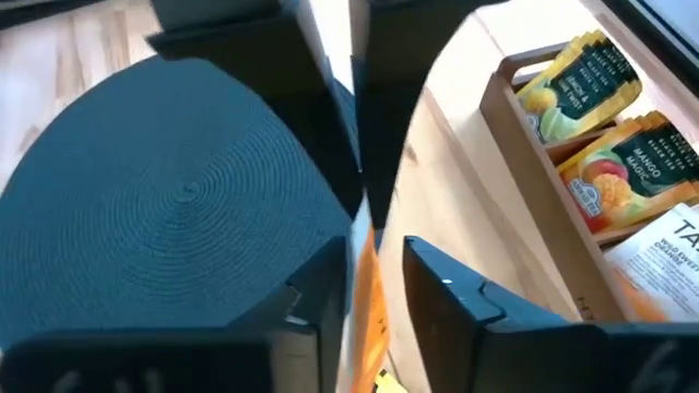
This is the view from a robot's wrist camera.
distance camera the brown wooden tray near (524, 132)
Estimated at 28.9 centimeters.
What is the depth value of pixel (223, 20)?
I'd estimate 6.8 centimeters.
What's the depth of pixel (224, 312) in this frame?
About 29.0 centimeters from the camera.
